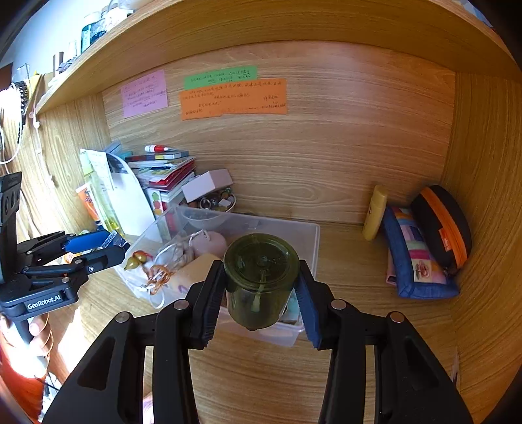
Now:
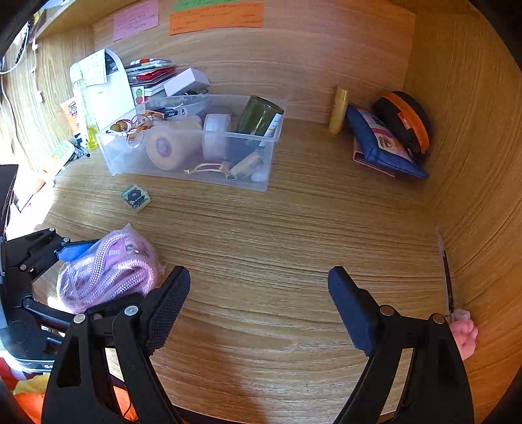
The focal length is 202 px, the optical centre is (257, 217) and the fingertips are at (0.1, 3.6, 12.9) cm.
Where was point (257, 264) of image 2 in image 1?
[279, 419]
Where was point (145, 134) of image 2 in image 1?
[165, 287]
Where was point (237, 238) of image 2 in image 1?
[263, 397]
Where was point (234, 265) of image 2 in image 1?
[259, 419]
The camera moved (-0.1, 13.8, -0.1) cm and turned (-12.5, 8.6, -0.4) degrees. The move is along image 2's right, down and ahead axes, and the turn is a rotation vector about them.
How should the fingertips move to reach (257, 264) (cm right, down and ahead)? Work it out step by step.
Same point in image 1: (279, 419)
Lens distortion: too large to triangulate
Estimated depth ≈ 17.7 cm
Right of the camera = (x − centre x) × depth / focal length = (257 − 257) × 17.7 / 202 = 0.0 cm
Down from the camera = (y − centre y) × depth / focal length = (264 − 217) × 17.7 / 202 = 4.1 cm
Offset = (right, down, depth) − fingertips = (0.0, 4.1, 17.7) − (0.1, 3.6, 12.9) = (-0.1, 0.5, 4.8) cm
Would the fingertips close on that exact spot? no
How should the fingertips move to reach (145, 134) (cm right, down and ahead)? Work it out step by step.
Same point in image 1: (165, 287)
Lens distortion: too large to triangulate
Estimated depth ≈ 19.7 cm
Right of the camera ≈ -13.3 cm
Down from the camera ≈ -9.8 cm
Offset = (right, down, depth) − fingertips = (-13.3, -9.8, 19.7) − (0.1, 3.6, 12.9) = (-13.4, -13.4, 6.8) cm
Would the fingertips close on that exact spot? no
